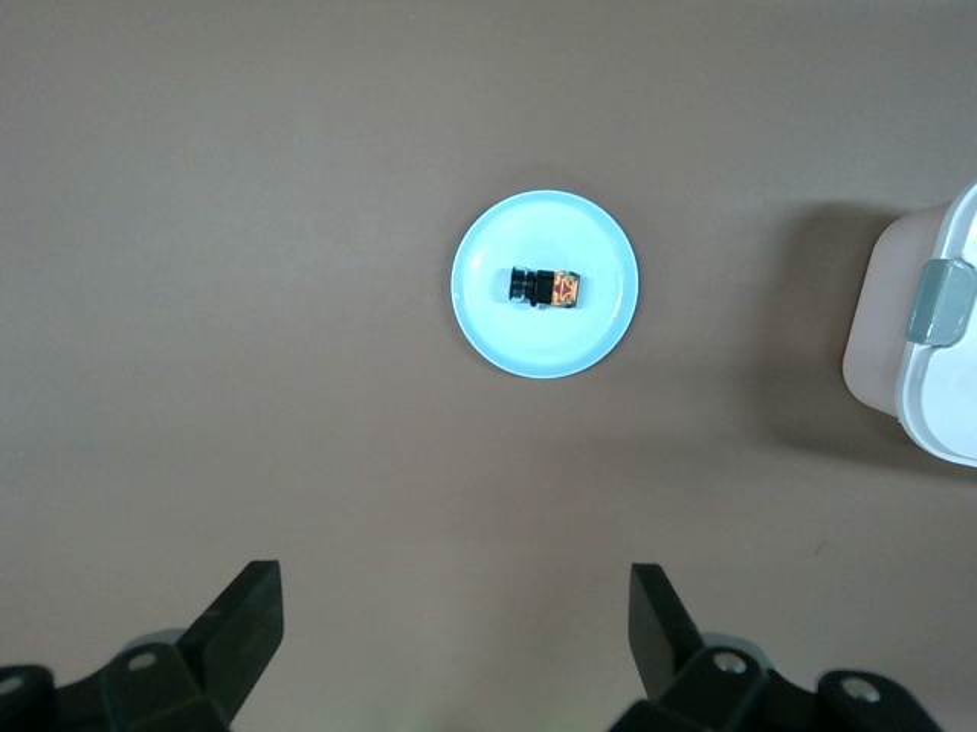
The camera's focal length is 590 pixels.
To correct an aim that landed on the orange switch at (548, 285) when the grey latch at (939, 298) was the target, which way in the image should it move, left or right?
right
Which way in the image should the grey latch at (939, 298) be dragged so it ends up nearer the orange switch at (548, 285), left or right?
left
